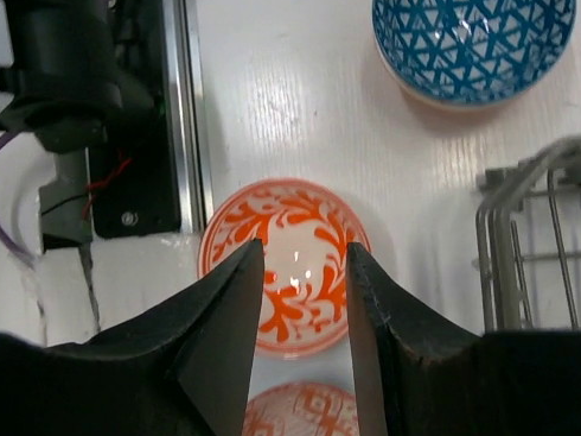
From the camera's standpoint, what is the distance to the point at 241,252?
0.433 feet

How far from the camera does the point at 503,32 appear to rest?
0.982 ft

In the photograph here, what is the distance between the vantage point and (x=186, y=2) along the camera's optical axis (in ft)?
1.239

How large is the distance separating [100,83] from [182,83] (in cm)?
11.9

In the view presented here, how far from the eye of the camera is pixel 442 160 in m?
0.335

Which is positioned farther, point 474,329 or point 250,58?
point 250,58

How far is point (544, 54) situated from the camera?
0.264 m

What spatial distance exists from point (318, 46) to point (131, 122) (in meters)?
0.152

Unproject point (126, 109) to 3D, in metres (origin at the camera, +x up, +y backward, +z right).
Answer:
(0.075, -0.327, -0.114)

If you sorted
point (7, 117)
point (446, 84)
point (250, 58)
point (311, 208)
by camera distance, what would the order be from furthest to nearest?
point (250, 58) > point (311, 208) > point (446, 84) > point (7, 117)

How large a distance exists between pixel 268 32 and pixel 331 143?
0.102m

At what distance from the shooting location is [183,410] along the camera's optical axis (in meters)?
0.072

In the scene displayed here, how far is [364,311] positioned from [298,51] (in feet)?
0.998

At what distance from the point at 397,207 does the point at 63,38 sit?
0.238m

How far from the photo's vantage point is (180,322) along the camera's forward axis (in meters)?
0.085

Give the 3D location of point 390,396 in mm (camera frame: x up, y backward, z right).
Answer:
(-23, -61, 13)

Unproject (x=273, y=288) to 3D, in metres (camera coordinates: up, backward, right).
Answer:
(-0.051, -0.348, -0.012)

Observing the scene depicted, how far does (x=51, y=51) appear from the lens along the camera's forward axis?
24.1 cm

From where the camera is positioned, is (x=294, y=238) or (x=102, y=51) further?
(x=294, y=238)

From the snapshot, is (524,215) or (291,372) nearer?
(524,215)

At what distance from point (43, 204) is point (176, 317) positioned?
372mm

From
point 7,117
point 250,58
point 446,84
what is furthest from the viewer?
point 250,58

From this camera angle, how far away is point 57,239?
400 millimetres
